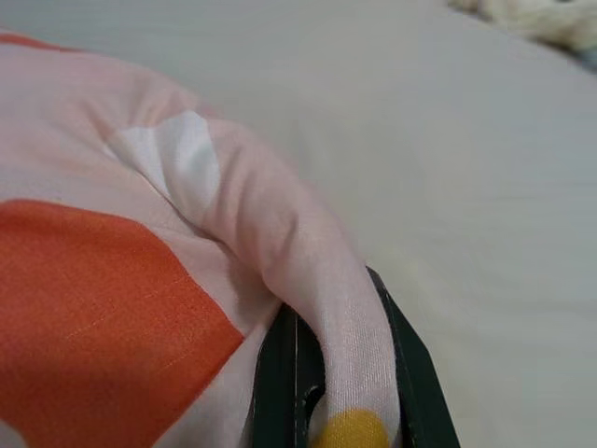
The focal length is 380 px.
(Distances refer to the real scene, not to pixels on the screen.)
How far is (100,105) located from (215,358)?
0.313 feet

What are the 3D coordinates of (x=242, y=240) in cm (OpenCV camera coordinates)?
(-1.4, 0.5, 9.7)

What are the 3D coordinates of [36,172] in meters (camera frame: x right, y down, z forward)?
(-0.073, -0.013, 0.105)

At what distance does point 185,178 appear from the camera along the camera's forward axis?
11.1 centimetres

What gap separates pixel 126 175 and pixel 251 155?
0.041 metres

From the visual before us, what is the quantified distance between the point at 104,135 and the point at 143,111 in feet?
0.049

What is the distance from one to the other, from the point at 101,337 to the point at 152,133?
0.067 metres

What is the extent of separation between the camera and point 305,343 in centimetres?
6.9

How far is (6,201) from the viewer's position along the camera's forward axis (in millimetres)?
94

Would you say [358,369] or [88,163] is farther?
[88,163]

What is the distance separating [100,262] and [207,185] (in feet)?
0.111

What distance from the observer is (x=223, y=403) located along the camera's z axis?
75 millimetres

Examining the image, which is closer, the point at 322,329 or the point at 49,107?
the point at 322,329

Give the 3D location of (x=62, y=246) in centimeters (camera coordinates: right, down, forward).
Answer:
(-5.7, 0.7, 9.1)

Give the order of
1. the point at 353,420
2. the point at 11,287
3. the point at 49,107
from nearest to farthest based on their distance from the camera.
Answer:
the point at 353,420 < the point at 11,287 < the point at 49,107

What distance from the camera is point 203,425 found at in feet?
0.245

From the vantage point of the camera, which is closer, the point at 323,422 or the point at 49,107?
the point at 323,422

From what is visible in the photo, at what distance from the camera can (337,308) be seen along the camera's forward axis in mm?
69

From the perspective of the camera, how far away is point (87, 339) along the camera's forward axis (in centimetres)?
8.2

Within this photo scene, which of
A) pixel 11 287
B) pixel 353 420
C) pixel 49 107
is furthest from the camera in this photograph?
pixel 49 107

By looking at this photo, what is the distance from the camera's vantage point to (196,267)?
0.337ft

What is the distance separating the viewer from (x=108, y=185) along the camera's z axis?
11.1cm

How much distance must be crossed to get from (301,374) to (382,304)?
0.020 metres
